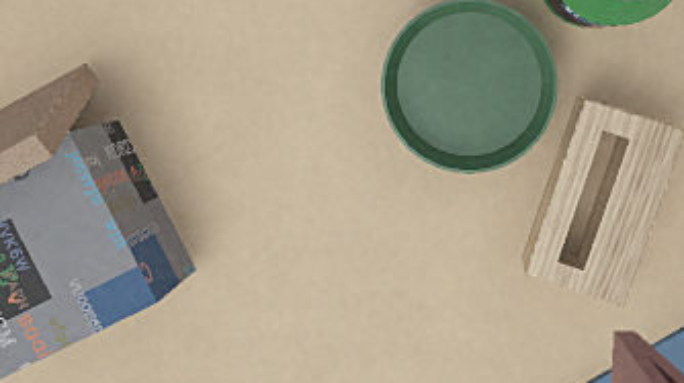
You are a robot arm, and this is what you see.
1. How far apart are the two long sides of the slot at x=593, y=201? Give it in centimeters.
1.1
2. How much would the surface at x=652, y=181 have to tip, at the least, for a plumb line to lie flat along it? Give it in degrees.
90
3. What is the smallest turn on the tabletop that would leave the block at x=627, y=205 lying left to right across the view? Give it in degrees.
73
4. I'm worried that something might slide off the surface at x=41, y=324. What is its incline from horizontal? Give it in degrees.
0
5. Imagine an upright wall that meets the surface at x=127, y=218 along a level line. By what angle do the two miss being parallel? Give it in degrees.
0
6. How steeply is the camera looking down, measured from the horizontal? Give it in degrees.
77
